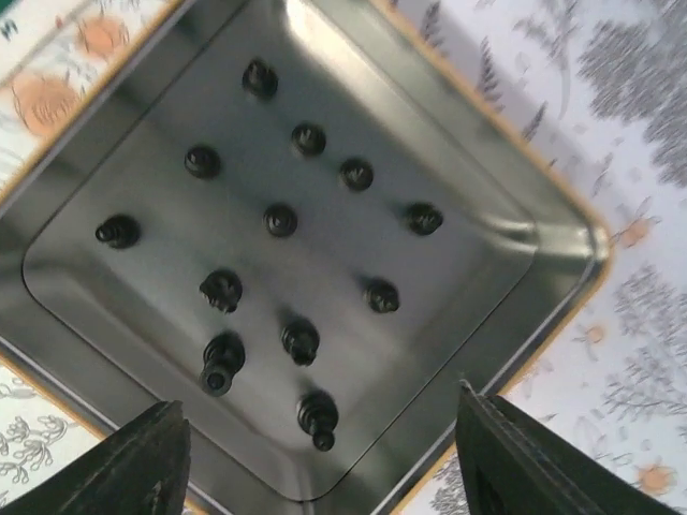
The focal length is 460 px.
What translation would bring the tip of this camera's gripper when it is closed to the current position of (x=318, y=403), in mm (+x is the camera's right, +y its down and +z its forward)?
(-10, 33, 119)

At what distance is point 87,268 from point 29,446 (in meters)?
0.090

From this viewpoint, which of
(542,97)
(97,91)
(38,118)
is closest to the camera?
(97,91)

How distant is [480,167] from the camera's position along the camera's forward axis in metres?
0.222

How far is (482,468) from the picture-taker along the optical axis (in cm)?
9.0

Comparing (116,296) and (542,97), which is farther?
(542,97)

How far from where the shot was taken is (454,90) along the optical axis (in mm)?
172

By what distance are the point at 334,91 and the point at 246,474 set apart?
185 mm

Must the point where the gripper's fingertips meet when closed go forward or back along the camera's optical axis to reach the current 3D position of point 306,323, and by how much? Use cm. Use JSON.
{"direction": "forward", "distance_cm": 12.1}

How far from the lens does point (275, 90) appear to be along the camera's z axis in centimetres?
20.4

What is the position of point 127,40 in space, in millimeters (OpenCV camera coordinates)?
(-96, -96, 200)

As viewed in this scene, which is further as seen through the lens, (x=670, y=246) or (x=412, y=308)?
(x=670, y=246)

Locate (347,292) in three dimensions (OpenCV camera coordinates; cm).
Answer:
(0.1, 1.6, 21.8)

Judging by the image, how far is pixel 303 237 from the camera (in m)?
0.213

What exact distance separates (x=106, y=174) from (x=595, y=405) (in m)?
0.266

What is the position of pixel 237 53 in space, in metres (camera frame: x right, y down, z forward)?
(-0.047, -0.091, 0.203)

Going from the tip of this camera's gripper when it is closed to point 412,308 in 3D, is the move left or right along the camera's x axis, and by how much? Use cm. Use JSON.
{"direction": "right", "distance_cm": 3.5}

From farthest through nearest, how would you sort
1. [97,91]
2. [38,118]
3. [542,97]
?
[542,97], [38,118], [97,91]

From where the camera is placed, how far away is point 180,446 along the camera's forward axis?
91 millimetres

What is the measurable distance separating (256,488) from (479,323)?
0.133 metres

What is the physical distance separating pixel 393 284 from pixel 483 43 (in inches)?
4.85

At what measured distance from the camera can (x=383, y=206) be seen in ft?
0.713

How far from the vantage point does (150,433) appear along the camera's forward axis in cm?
7.6

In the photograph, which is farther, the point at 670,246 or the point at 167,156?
the point at 670,246

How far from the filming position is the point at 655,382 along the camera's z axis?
249 millimetres

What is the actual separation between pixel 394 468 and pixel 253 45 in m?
0.196

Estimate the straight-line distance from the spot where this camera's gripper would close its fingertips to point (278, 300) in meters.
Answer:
0.123
